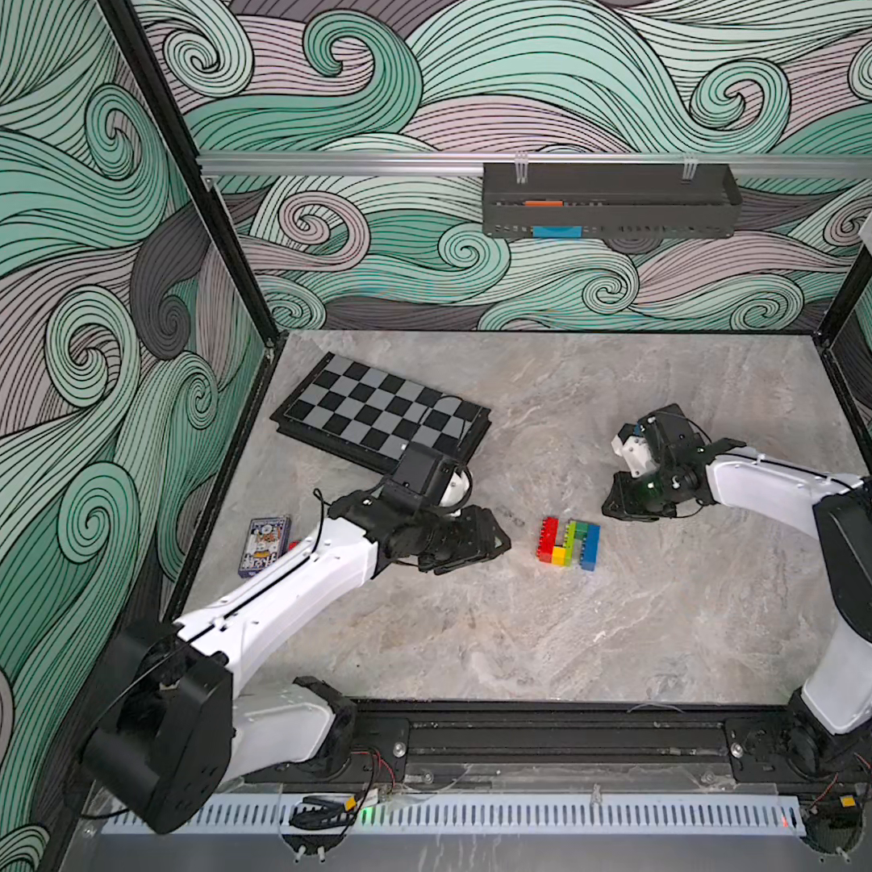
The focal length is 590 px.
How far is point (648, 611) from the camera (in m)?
0.867
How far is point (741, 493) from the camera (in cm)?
64.8
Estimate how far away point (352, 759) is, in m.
0.732
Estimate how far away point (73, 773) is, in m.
0.732
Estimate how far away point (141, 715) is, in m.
0.434
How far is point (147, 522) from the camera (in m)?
0.878
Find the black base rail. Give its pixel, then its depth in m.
(410, 747), 0.752 m
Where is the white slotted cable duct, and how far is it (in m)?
(213, 814), 0.708 m
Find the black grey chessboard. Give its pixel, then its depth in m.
(358, 410), 1.064 m
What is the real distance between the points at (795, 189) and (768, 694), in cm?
81.1
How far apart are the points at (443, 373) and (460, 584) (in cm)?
43.1
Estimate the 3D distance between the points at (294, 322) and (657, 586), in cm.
89.9
